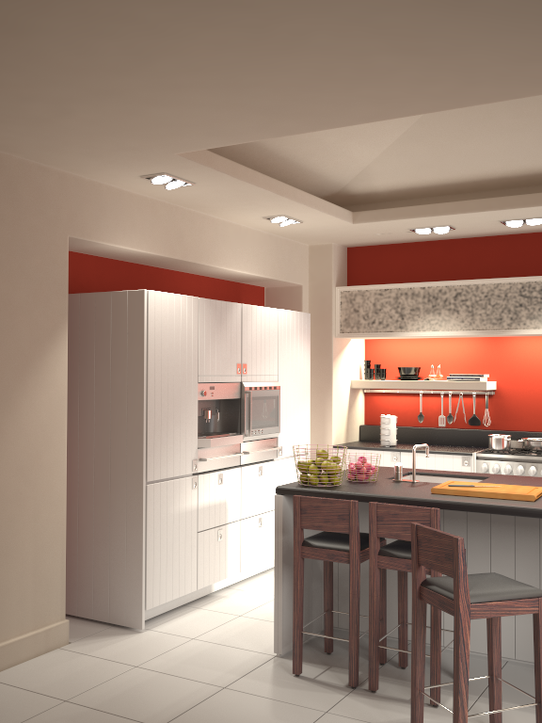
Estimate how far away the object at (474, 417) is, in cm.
826.0
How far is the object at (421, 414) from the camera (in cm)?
846.7
